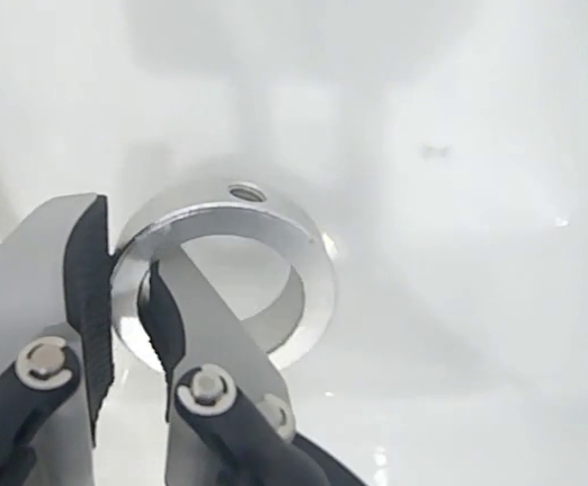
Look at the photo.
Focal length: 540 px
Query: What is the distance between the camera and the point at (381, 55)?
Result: about 12.5cm
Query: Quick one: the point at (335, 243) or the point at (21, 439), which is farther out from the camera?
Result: the point at (335, 243)
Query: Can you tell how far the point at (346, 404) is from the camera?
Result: about 16.8cm
